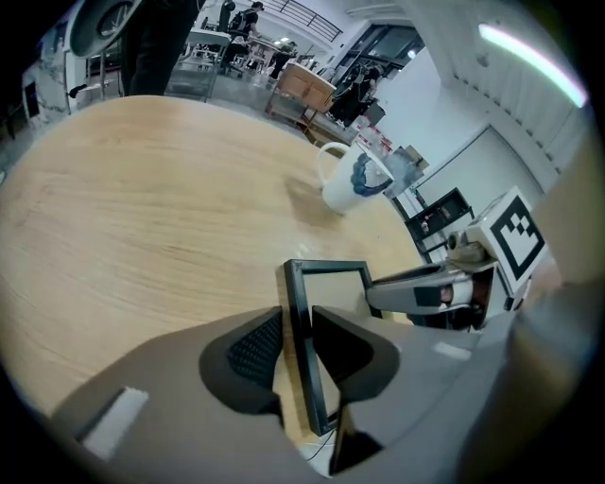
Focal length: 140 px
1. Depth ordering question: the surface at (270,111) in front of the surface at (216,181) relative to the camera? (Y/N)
N
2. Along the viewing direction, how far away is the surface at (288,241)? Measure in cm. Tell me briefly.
Roughly 15.0 cm from the viewpoint.
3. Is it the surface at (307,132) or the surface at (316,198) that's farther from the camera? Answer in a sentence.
The surface at (307,132) is further away.
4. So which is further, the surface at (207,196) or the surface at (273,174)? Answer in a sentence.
The surface at (273,174) sits farther back.
